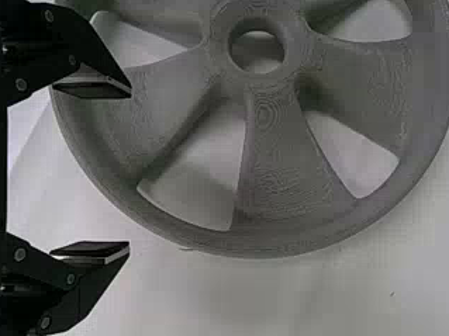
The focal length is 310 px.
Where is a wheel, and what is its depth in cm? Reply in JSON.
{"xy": [387, 80], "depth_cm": 23.4}
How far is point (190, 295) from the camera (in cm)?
23.7
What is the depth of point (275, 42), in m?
0.254
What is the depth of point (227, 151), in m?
0.245
